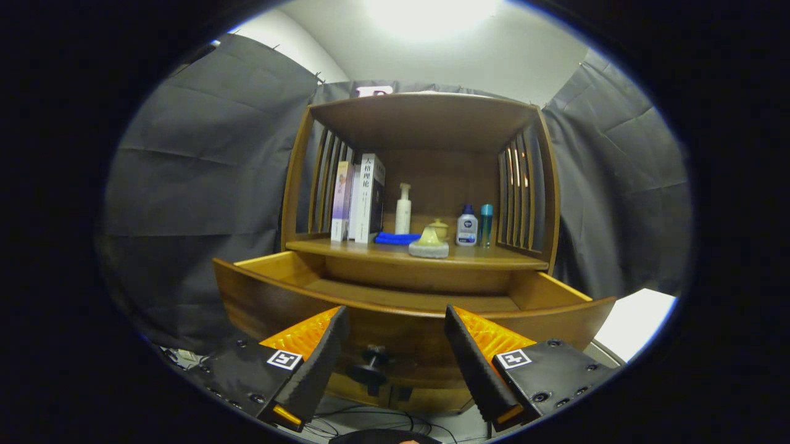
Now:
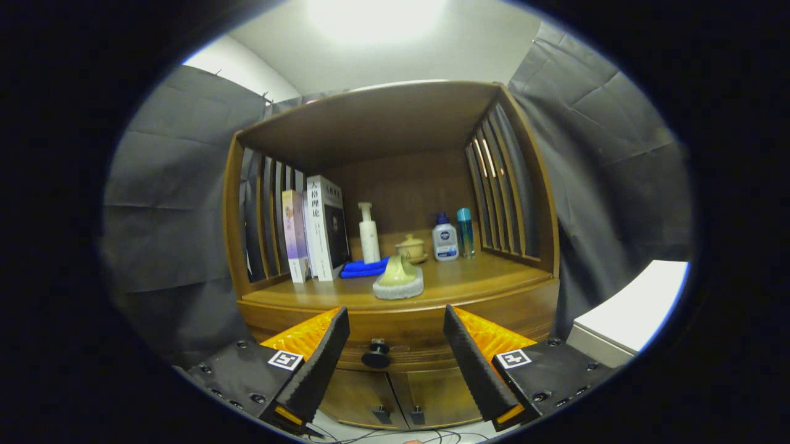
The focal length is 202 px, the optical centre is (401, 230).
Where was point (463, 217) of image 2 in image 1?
[486, 212]
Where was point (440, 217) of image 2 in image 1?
[467, 208]
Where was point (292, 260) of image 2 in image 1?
[336, 220]
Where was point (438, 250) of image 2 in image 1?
[459, 235]
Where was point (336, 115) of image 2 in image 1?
[401, 108]
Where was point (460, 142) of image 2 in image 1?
[495, 149]
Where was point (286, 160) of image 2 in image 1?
[342, 137]
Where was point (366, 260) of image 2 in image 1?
[397, 232]
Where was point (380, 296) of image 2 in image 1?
[413, 253]
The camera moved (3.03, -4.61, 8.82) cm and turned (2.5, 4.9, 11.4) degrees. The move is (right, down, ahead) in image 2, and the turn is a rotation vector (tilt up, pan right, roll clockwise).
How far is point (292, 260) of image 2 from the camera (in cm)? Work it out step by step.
In image 1: (336, 220)
Lens distortion: too large to triangulate
Estimated depth ≈ 40.7 cm
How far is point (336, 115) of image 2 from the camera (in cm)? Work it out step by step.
In image 1: (401, 108)
Lens distortion: too large to triangulate
Estimated depth ≈ 32.4 cm
